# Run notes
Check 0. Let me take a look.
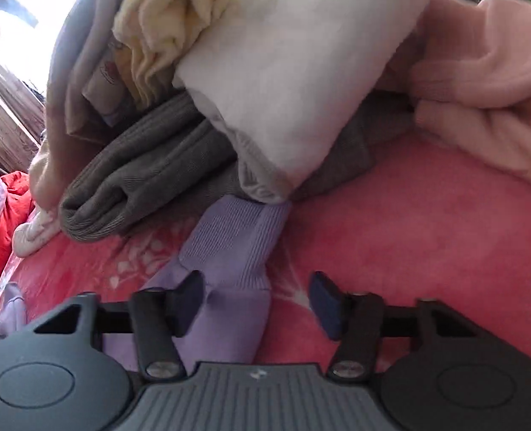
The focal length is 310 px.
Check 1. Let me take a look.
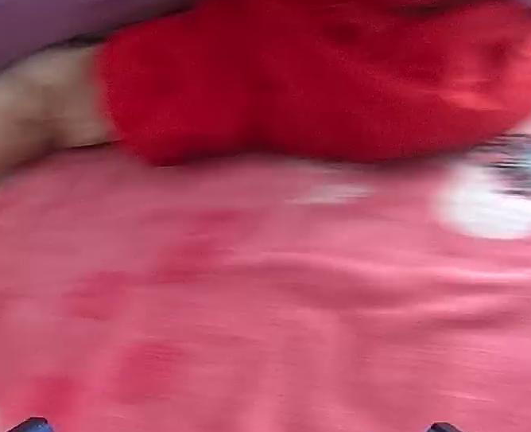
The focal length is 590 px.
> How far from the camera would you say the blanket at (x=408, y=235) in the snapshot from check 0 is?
13.8 centimetres
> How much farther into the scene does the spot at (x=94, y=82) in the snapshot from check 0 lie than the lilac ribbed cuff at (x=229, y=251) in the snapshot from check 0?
6.2 centimetres
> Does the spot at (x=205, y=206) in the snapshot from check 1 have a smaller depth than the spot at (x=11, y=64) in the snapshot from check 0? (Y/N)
Y
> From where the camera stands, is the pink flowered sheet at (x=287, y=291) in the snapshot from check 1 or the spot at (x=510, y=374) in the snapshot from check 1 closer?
The spot at (x=510, y=374) in the snapshot from check 1
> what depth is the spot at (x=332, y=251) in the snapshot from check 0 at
15.8 centimetres
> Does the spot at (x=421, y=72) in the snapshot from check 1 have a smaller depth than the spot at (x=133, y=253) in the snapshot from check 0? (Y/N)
N
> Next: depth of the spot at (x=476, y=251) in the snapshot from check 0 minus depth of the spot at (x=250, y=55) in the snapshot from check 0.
-3.0 centimetres
